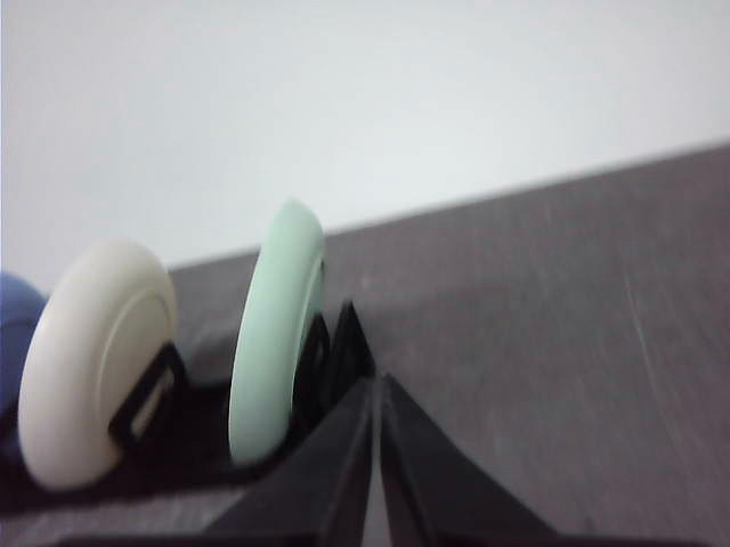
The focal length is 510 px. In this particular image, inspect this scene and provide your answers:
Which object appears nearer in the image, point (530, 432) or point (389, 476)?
point (389, 476)

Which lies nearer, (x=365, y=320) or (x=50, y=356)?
(x=50, y=356)

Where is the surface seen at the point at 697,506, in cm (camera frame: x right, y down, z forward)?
(18.3, 13.3, 29.2)

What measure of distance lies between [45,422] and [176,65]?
54.3 centimetres

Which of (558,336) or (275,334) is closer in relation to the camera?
(275,334)

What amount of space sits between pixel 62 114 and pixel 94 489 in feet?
1.914

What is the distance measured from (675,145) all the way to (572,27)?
0.725 feet

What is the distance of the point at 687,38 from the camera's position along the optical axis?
65.7 cm

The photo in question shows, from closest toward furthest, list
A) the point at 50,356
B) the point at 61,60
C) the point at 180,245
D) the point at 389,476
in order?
1. the point at 389,476
2. the point at 50,356
3. the point at 61,60
4. the point at 180,245

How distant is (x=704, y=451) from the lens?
1.051 feet

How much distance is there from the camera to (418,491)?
7.6 centimetres

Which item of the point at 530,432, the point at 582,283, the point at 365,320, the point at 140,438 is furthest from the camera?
the point at 365,320

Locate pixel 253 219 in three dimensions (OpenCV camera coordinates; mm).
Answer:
(-192, -84, 818)

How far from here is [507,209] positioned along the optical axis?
705 mm

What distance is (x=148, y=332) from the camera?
437 mm

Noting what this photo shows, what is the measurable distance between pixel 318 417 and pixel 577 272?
1.005 feet

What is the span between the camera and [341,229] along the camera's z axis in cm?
80.6

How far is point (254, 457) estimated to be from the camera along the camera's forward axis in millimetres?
335

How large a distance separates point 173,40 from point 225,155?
0.536ft

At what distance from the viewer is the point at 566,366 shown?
0.416 meters

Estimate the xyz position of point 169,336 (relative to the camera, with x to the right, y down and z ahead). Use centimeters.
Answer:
(-19.2, 6.1, 48.4)

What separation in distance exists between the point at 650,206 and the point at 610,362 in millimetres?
280

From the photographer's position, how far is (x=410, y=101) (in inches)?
28.25
